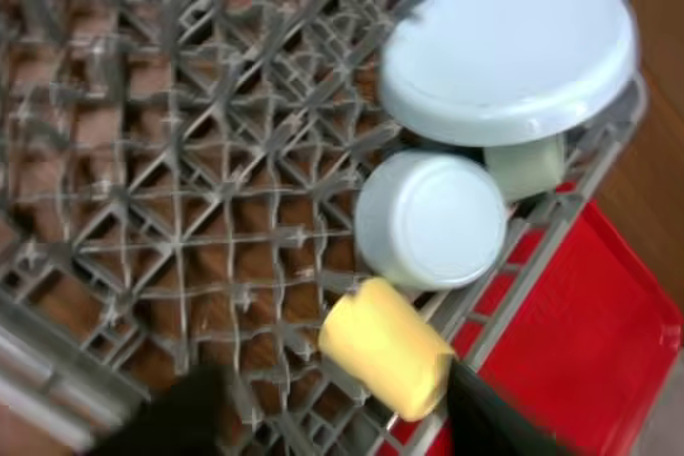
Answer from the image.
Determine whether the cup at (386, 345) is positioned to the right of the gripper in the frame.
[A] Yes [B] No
[A]
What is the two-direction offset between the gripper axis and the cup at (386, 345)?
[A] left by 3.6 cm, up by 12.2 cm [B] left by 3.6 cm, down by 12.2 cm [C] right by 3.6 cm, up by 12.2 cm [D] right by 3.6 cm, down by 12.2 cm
[D]
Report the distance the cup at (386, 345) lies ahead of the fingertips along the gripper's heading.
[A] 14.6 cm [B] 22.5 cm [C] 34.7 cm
[A]
